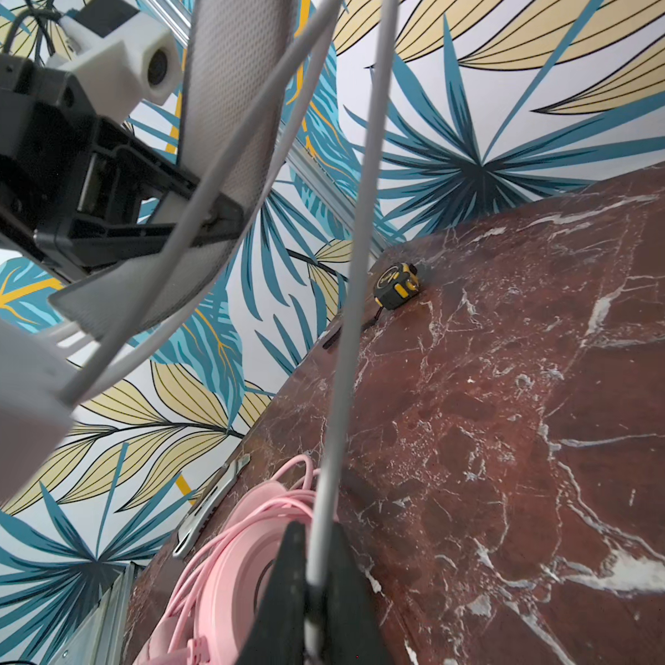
Operator: distance camera the tape measure at (396,287)
Tell me briefly.
Robot: Looks like 50.4 cm.
Operator: Say whether the arm needs to shift left or right to align with the tape measure at (396,287). Tell me briefly.
Robot: Right, no doubt.
Operator: remaining TCP advance to the pink headphones? Answer in a sentence.
Robot: That'd be 5.7 cm.
Operator: Test item: indicate whether the pink headphones is located left or right of the gripper. Tell me briefly.
Robot: From what I can see, left.
Operator: For the pink headphones, give the up-or-down offset from the gripper's boresight in the wrist image. Answer in a sentence.
Robot: Go 15.1 cm down.
